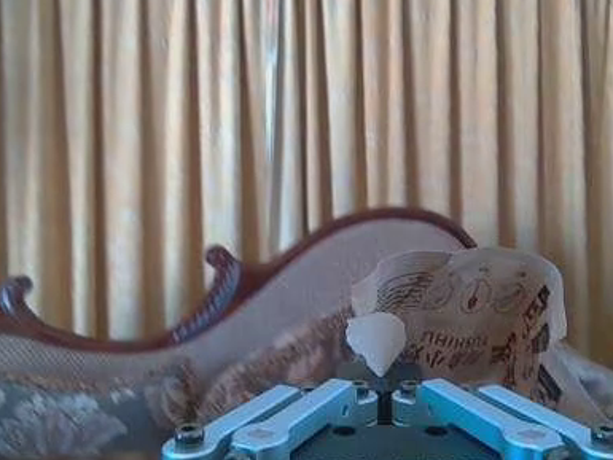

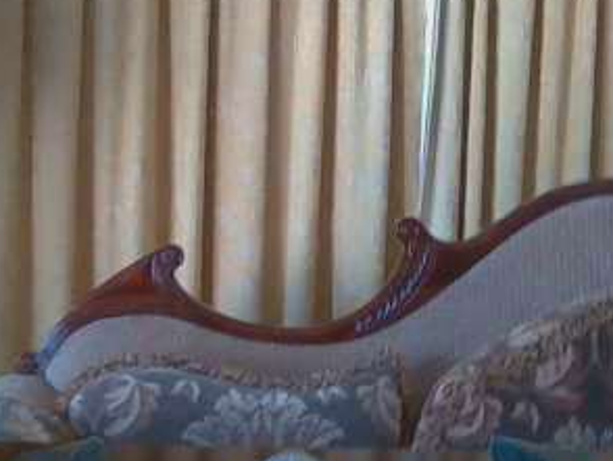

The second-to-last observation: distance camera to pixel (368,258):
1.75 m
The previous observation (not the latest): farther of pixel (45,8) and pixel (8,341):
pixel (45,8)
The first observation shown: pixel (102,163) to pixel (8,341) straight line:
0.80 m
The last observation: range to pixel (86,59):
2.35 m
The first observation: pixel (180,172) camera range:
2.32 m
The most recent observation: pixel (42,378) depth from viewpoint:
1.80 m
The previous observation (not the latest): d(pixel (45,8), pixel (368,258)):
1.53 m
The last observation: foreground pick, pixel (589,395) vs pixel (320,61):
pixel (589,395)
